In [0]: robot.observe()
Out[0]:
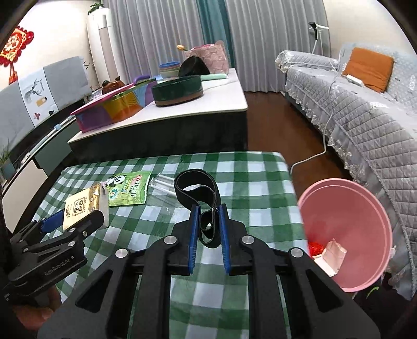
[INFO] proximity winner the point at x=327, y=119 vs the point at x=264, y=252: The point at x=264, y=252
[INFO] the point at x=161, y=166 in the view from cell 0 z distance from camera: 34.9 centimeters
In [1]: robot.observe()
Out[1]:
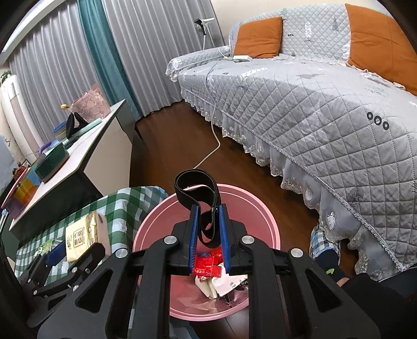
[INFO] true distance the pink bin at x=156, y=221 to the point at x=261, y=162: 45.7 centimeters
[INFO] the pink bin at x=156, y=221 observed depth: 30.1 centimeters
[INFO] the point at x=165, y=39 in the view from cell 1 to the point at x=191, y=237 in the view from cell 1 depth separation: 138.8 centimeters
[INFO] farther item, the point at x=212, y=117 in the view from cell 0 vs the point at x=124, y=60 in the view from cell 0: The point at x=124, y=60 in the view from cell 0
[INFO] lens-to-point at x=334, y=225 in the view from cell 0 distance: 31.5 centimeters
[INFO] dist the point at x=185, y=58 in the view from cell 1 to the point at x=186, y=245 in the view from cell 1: 170.1 centimeters
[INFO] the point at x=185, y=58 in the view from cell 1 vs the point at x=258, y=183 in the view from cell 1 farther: The point at x=185, y=58 in the view from cell 1
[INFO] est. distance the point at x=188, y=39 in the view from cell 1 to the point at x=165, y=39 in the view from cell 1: 29.5 centimeters
